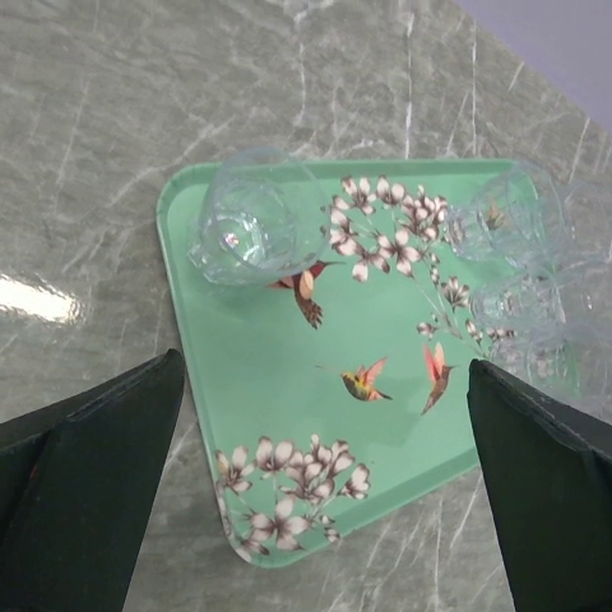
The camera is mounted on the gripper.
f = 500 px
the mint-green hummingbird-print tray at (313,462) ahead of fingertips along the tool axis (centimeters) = 8.1
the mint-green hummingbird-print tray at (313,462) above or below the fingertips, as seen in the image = below
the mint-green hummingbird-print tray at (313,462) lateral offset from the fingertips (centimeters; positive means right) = -2.0
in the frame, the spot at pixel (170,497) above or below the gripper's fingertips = below
